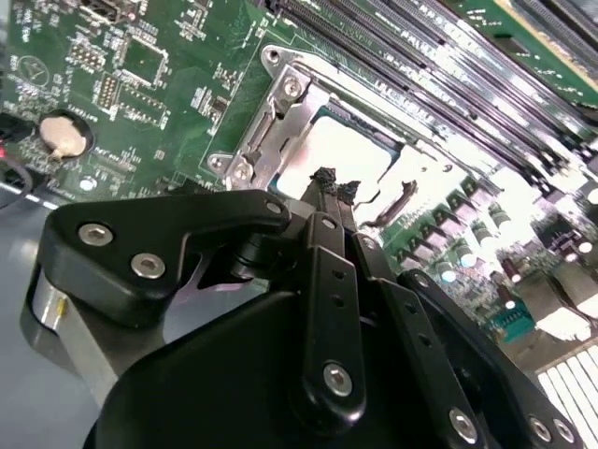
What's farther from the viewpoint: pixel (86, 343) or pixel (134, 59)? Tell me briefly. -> Farther: pixel (134, 59)
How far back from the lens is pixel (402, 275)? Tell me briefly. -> About 0.120 m.
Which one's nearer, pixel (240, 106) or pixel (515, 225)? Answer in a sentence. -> Pixel (240, 106) is closer.
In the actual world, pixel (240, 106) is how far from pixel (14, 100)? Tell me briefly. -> Close to 0.102 m.
